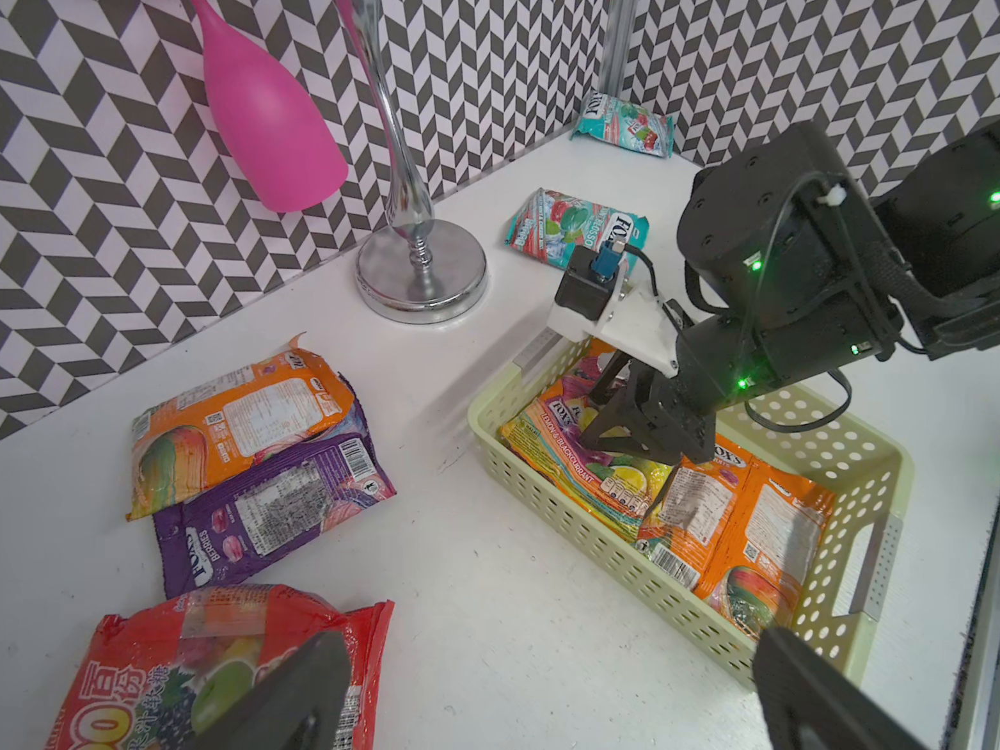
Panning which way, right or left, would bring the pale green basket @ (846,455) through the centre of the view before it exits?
right
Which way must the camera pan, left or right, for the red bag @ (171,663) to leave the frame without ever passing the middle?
right
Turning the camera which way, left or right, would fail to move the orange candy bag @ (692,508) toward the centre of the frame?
left
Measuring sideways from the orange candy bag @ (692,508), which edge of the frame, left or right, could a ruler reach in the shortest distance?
right
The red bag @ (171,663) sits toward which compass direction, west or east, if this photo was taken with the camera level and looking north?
west
